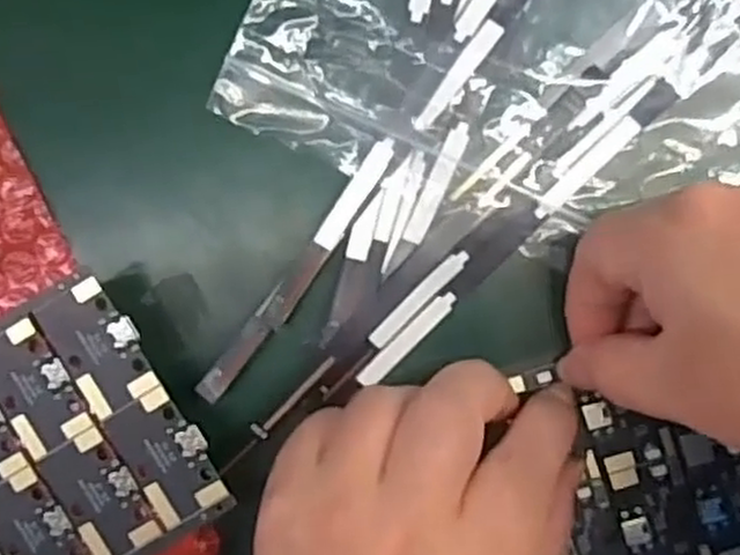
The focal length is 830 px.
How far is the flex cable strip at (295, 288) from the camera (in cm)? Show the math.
Opposite edges: (396, 143), (206, 400)
Real size ≈ 9.4 cm
Size in the image = √((396 − 206)² + (400 − 143)²) = 320 px
Depth = focal length × real size ÷ size in the image = 830 × 9.4 ÷ 320 = 24.4 cm
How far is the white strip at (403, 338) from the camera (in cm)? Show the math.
Opposite edges: (361, 385), (453, 294)
Real size ≈ 3.9 cm
Size in the image = √((453 − 361)² + (385 − 294)²) = 129 px
Depth = focal length × real size ÷ size in the image = 830 × 3.9 ÷ 129 = 25.1 cm
